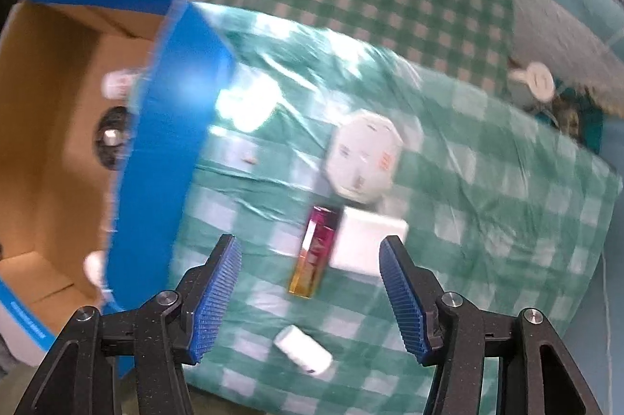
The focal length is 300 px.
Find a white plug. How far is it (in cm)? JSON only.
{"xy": [537, 81], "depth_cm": 65.7}
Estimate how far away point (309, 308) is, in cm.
24.3
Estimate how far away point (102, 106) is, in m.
0.25
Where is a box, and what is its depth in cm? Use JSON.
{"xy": [169, 146], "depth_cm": 18.3}
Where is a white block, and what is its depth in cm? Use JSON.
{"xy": [368, 243], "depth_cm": 21.4}
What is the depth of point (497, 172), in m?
0.23
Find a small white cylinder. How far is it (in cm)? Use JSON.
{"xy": [303, 348], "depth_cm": 21.9}
